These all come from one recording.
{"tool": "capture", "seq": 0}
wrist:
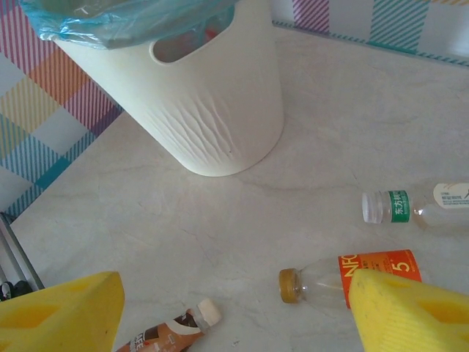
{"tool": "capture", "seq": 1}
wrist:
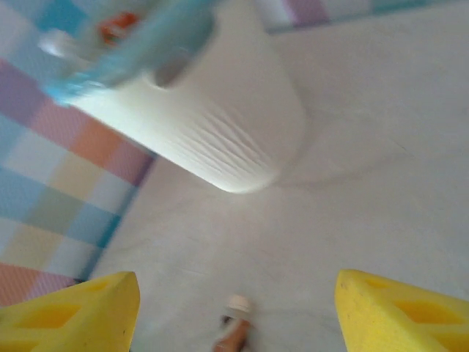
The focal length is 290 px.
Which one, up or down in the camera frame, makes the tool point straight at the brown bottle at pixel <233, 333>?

down

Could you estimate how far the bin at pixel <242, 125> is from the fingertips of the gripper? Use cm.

28.9

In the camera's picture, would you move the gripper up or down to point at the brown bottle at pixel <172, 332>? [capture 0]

down

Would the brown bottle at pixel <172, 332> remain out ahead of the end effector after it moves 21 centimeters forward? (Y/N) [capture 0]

N.

